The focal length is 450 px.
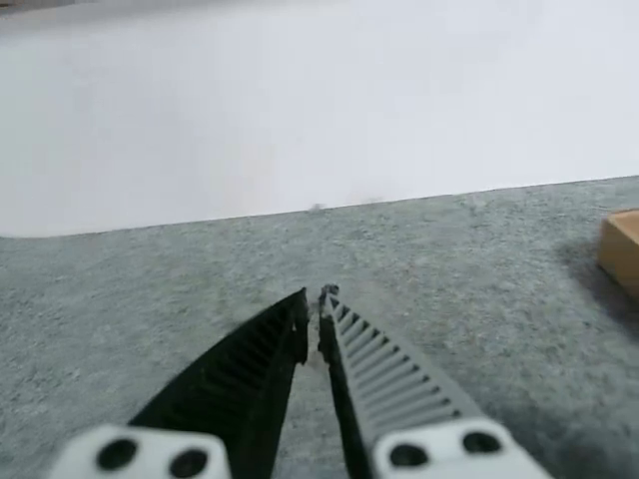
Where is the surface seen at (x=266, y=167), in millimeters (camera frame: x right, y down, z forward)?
(-56, -76, 464)

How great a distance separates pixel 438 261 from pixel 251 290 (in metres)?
0.158

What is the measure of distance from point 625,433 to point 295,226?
12.40 inches

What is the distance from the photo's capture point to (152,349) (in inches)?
12.83

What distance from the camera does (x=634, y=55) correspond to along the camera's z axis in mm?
398

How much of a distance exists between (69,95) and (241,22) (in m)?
0.182

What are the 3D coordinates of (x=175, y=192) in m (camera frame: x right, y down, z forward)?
(-0.155, -0.052, 0.481)

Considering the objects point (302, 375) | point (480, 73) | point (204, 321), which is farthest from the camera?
point (480, 73)

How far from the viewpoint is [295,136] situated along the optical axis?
44.6 centimetres

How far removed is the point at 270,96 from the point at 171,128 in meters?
0.105

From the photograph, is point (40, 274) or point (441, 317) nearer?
point (441, 317)

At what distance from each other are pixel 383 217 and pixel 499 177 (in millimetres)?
128

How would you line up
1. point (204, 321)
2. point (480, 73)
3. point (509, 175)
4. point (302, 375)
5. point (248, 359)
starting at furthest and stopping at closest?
point (509, 175) → point (480, 73) → point (204, 321) → point (302, 375) → point (248, 359)

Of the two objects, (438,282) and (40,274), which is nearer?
(438,282)

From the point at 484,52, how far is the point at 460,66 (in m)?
0.022

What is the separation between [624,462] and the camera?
21.2 cm

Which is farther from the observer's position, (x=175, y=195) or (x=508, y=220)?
(x=175, y=195)

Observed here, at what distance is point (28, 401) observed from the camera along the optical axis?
0.297 metres

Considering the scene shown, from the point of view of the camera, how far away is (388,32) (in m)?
0.394

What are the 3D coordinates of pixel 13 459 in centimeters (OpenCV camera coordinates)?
(-17.8, 12.7, 25.9)

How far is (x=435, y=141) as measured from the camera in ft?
1.462

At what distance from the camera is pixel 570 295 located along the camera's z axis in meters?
0.319

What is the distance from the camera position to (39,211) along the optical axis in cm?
49.8
